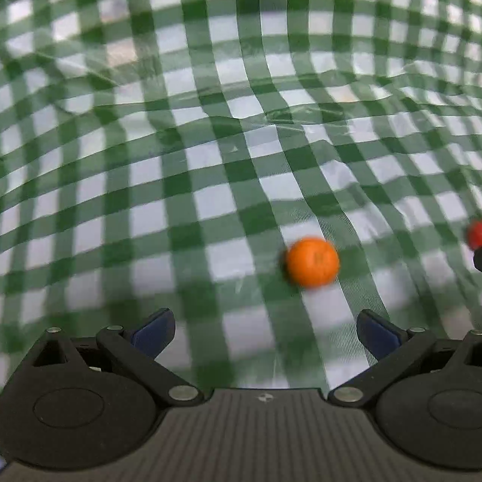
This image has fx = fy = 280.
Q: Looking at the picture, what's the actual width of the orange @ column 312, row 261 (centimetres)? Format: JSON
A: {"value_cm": 3.8}
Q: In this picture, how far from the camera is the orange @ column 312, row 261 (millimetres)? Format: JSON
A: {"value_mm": 190}
